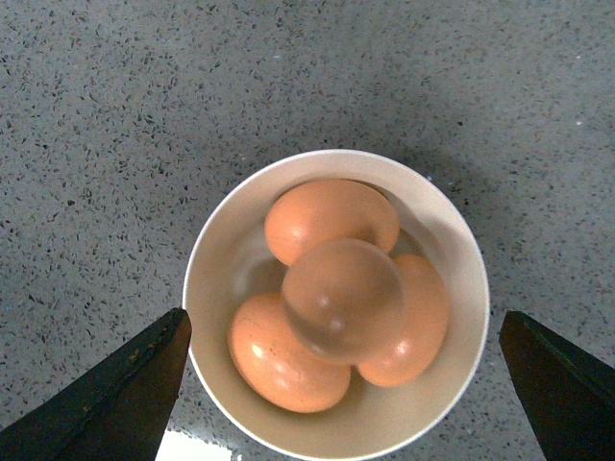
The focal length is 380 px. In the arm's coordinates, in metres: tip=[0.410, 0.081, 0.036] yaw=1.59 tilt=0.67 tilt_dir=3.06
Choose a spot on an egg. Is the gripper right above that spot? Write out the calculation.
Egg: at (343, 301)
Spot straight below the gripper: (326, 315)
Gap right in the image ≈ 0.006 m
Gap up in the image ≈ 0.004 m
Image right, in the arm's axes = (cos(yaw), sin(yaw)) = (cos(1.59), sin(1.59)) = (-0.019, 1.000)
Image up, in the arm's axes = (-sin(yaw), cos(yaw)) = (-1.000, -0.019)
Move = gap right · image right + gap up · image up = 0.006 · (-0.019, 1.000) + 0.004 · (-1.000, -0.019) = (-0.004, 0.006) m
Target = tip + move = (0.410, 0.081) + (-0.004, 0.006) = (0.406, 0.087) m
Distance to move = √((-0.004)² + 0.006²) = 0.007 m
Lined up (within 0.02 m)? 0.007 < 0.02, so yes
